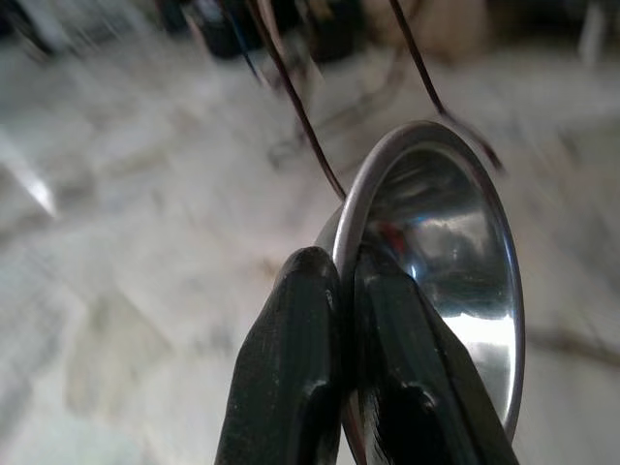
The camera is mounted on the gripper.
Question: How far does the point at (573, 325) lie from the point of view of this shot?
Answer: around 83.4 cm

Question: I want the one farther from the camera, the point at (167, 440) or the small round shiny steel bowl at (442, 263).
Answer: the point at (167, 440)

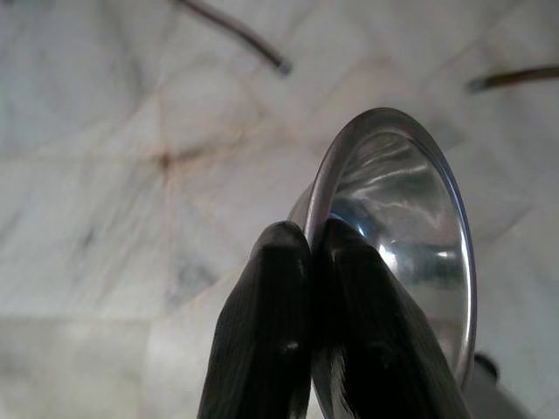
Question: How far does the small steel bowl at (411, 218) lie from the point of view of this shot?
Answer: around 18.1 cm

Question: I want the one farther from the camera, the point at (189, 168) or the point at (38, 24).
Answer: the point at (38, 24)

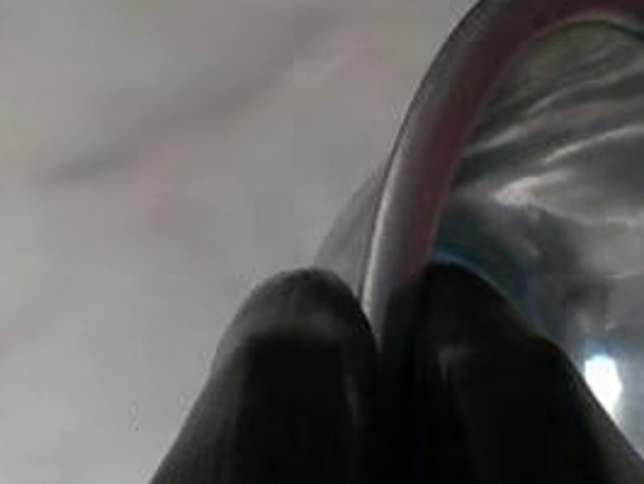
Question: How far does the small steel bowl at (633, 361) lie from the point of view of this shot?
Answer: around 18.2 cm

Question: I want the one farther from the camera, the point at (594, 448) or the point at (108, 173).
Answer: the point at (108, 173)

